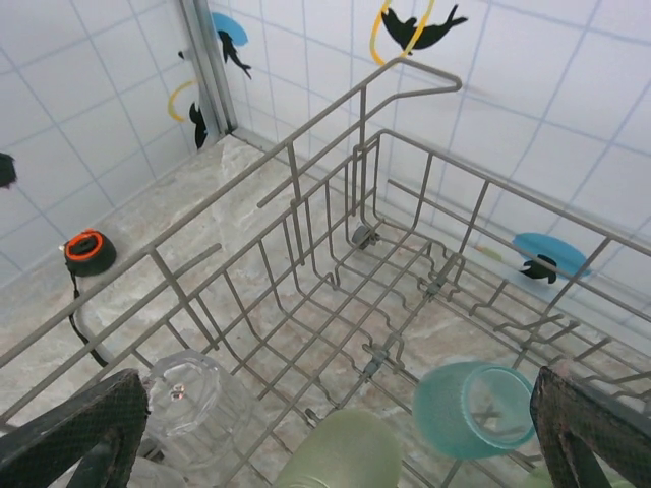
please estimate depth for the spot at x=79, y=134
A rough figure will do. I'd estimate 545 mm.
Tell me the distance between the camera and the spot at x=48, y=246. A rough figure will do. It's 585 mm away.
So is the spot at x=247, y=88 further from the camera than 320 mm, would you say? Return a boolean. true
